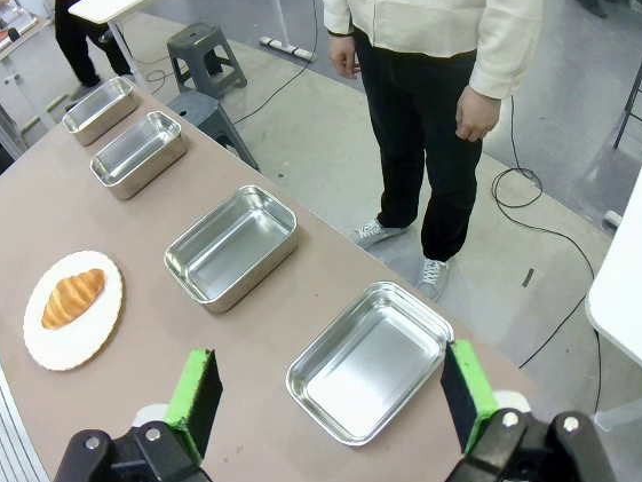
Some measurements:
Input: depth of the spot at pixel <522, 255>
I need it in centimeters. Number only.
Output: 150.9
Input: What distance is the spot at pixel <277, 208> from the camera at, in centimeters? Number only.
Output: 61.0
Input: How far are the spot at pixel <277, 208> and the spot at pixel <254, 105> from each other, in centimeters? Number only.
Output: 183.8
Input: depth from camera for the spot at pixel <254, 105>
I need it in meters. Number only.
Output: 2.268
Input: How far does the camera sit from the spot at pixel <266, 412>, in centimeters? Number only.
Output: 48.8
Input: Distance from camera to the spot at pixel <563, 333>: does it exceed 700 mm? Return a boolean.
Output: true
